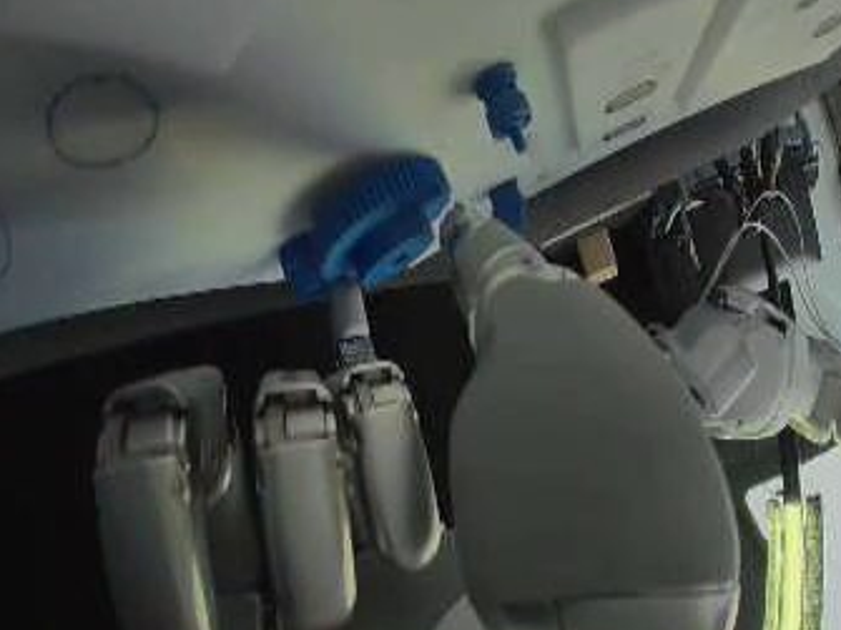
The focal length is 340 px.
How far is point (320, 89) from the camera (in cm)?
7.3
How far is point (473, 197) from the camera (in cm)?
20.2
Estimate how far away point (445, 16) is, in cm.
6.6
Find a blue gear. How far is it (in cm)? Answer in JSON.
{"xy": [380, 224], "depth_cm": 12.8}
